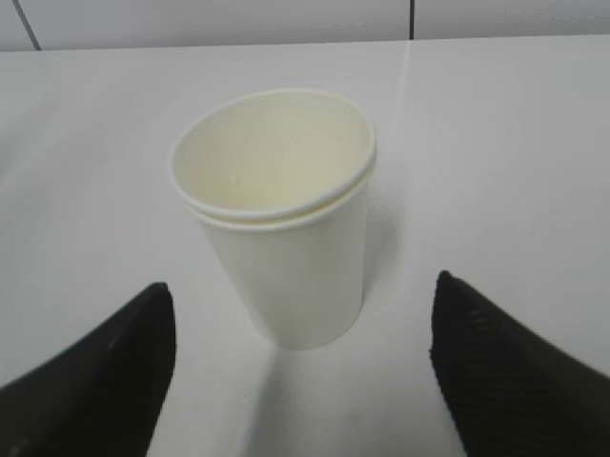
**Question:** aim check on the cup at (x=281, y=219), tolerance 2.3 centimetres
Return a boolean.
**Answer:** true

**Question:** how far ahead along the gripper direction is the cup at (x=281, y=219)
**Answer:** 31 millimetres

